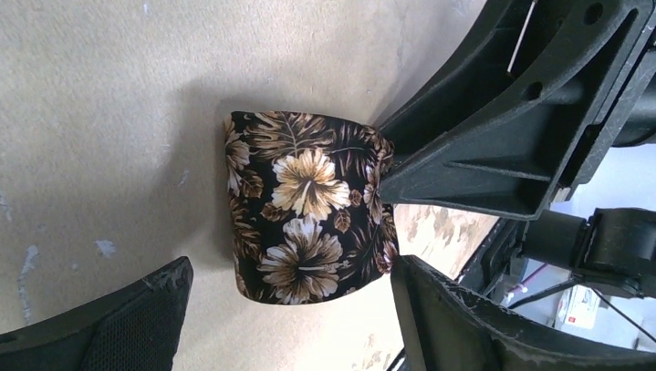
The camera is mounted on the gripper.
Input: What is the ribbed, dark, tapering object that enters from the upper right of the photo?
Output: It appears to be a rigid black mechanical part, probably belonging to a robot or a gripper.
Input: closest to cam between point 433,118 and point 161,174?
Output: point 161,174
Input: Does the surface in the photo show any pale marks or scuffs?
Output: Yes, the surface bears several pale marks and scuffs.
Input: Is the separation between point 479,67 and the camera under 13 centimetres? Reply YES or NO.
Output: NO
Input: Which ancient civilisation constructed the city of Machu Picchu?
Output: The Inca civilisation.
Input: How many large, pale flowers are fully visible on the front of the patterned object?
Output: Two large flowers.
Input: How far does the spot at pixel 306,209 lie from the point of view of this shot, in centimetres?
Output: 14.0
